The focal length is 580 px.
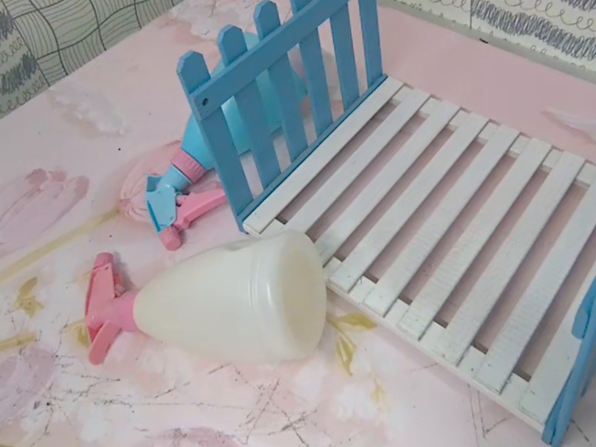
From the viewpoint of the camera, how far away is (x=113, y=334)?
1.545 ft

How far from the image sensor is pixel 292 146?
1.696 feet

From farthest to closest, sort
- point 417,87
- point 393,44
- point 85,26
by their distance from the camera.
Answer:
point 85,26 → point 393,44 → point 417,87

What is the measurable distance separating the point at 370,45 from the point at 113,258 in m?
0.294

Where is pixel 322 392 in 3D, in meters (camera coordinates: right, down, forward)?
(0.020, 0.107, 0.417)

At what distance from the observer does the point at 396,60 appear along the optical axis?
0.618 m

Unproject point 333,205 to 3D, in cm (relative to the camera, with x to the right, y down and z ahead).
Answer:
(3.3, -1.7, 49.6)

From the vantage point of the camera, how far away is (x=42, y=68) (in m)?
0.751

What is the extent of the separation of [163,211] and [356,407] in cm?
23.6

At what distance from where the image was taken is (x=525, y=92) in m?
0.551

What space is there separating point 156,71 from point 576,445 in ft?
1.829

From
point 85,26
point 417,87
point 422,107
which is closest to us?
point 422,107

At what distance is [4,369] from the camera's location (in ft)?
1.587

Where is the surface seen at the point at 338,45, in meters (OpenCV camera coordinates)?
(0.038, -0.150, 0.501)

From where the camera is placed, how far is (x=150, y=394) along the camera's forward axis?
444 millimetres

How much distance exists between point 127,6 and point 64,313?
17.71 inches

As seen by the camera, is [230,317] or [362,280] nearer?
[230,317]

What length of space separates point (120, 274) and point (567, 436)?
364 millimetres

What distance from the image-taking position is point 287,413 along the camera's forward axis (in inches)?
16.28

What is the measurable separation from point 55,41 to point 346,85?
41.4 cm

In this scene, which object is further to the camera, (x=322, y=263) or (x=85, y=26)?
(x=85, y=26)

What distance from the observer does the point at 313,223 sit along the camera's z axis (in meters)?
0.482
